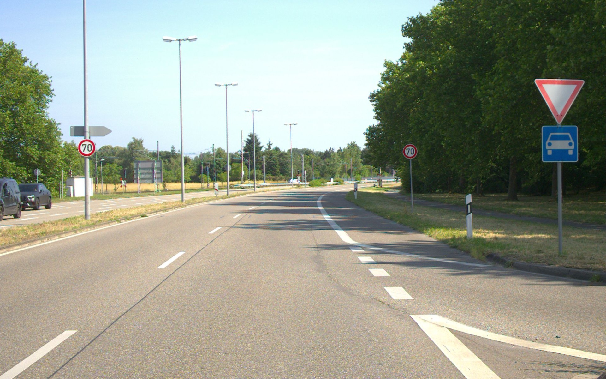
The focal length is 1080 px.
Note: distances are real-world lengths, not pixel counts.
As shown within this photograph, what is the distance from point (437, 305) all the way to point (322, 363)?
13.5 feet

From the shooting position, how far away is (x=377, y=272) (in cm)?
1743

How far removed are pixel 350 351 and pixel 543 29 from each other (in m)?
36.8

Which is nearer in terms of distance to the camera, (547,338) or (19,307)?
(547,338)

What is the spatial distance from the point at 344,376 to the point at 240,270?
9.75 m

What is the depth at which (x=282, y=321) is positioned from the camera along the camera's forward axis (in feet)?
38.0

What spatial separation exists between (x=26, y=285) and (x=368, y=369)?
830 cm

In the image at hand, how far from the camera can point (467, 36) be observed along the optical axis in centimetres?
6170

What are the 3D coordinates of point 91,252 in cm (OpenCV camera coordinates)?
(-436, 138, 2248)

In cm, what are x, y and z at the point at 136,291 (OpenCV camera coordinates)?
(-221, 142, 1457)

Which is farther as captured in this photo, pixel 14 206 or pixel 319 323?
pixel 14 206

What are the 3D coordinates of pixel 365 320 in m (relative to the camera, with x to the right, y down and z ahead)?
(0.69, 1.44, 11.63)

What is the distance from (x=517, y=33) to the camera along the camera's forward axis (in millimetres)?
45824

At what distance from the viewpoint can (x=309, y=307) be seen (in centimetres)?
1279

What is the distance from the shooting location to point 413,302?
1334cm

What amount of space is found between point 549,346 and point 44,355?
453 cm

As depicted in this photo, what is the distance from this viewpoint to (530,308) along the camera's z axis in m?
12.6

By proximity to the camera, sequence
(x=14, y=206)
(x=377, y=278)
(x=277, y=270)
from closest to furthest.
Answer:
(x=377, y=278), (x=277, y=270), (x=14, y=206)

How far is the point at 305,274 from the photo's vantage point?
17.3 m

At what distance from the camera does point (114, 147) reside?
36.8 meters

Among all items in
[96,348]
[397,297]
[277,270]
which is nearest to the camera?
[96,348]

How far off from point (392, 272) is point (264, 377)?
9209 mm

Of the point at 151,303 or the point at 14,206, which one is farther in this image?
the point at 14,206
